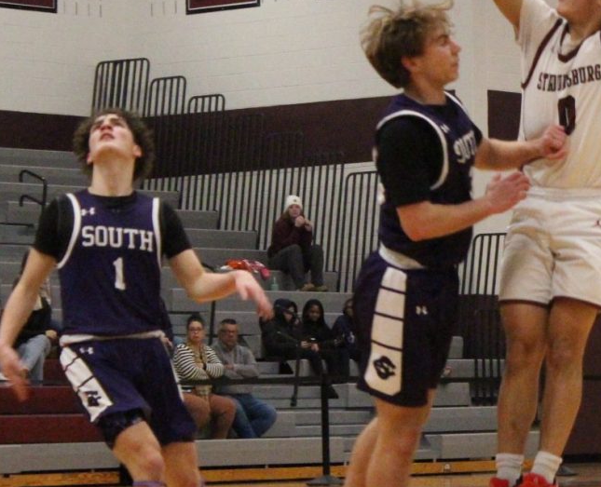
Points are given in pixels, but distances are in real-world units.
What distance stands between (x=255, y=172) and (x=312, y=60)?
1.43 meters

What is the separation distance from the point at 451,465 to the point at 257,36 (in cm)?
607

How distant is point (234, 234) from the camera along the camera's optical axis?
20.2 m

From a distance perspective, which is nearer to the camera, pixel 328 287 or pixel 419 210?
pixel 419 210

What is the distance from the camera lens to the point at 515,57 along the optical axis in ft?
64.6

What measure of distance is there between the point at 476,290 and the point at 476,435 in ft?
8.01

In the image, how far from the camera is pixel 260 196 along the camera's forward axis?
20818 mm

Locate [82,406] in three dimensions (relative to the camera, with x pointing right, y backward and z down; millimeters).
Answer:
(-745, -6356, 557)

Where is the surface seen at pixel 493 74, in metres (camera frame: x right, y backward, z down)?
(2.04, -19.49, -1.80)

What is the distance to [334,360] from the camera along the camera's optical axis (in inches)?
698

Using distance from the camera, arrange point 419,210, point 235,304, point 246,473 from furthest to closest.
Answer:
point 235,304
point 246,473
point 419,210

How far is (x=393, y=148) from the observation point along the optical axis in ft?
19.4

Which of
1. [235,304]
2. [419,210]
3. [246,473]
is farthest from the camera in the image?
[235,304]

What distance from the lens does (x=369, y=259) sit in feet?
20.4

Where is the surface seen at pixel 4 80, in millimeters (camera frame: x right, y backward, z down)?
(-3403, -21317, -1874)

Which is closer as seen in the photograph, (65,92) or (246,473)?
(246,473)

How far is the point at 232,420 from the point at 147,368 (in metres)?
9.93

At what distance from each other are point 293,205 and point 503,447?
1285 cm

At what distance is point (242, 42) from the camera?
21.0 metres

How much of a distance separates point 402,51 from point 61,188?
576 inches

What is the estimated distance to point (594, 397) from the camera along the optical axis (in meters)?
20.1

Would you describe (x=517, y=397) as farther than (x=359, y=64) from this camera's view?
No

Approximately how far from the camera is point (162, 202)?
6758mm
